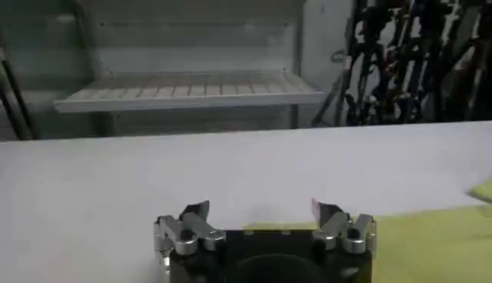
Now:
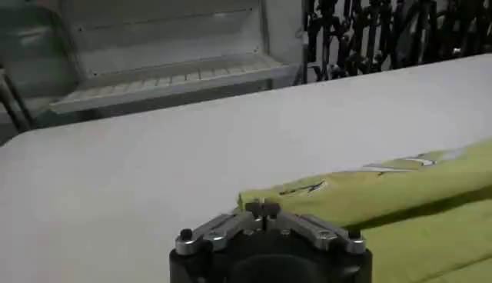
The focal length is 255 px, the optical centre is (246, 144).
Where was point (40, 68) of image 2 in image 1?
[50, 61]
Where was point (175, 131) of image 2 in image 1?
[177, 174]
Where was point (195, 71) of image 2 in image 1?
[217, 85]
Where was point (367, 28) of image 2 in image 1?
[413, 60]
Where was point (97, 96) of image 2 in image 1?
[105, 98]
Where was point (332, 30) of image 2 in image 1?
[373, 59]
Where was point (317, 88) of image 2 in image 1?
[364, 132]
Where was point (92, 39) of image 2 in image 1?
[113, 36]
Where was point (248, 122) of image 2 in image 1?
[276, 176]
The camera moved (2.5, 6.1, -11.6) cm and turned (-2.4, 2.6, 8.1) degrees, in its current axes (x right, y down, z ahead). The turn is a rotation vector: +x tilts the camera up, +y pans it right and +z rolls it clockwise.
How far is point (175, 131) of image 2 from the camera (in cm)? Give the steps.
Match in image 1: (177, 174)
Lens distortion: small
Corrected for the turn = (177, 174) rotated by (2.4, -2.6, -8.1) degrees = (169, 174)
Parallax in y = 174 - 131 = 43 px
Pixels from centre = 174 - 144 = 30 px
Depth = (focal length * move down - pixels from centre * move ahead) / parallax = (255 * 6.1 - 30 * (-11.6)) / 43 = (1555.5 - (-348)) / 43 = 1903.5 / 43 = 44.3 cm
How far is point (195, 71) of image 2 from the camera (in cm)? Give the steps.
Match in image 1: (217, 85)
Lens distortion: small
Corrected for the turn = (217, 85) rotated by (2.4, -2.6, -8.1) degrees = (196, 79)
Parallax in y = 79 - 71 = 8 px, too small to triangulate
Depth ≈ 110.7 cm
